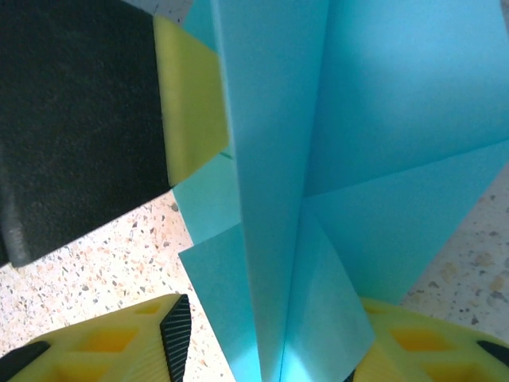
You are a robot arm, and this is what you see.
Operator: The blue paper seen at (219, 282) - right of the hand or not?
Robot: nope
